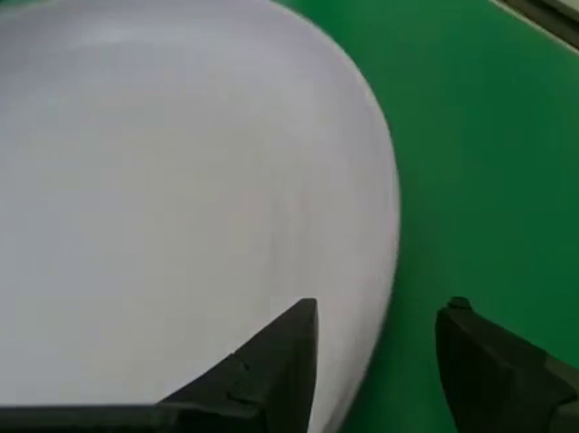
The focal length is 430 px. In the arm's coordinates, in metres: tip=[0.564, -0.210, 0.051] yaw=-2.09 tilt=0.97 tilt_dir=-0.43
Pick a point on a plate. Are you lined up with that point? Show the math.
Plate: pixel (137, 199)
Where the gripper would land if lowered straight down: (384, 364)
Gap right in the picture ≈ -0.097 m
Gap up in the picture ≈ 0.070 m
Picture right, in the arm's axes = (cos(yaw), sin(yaw)) = (cos(-2.09), sin(-2.09)) = (-0.496, -0.868)
Picture up, in the arm's axes = (-sin(yaw), cos(yaw)) = (0.868, -0.496)
Move = gap right · picture right + gap up · picture up = -0.097 · (-0.496, -0.868) + 0.070 · (0.868, -0.496) = (0.109, 0.049) m
Target = tip + move = (0.564, -0.210) + (0.109, 0.049) = (0.673, -0.161) m
Distance to move = √(0.109² + 0.049²) = 0.120 m
Lined up (within 0.02 m)? 0.120 ≥ 0.02, so no
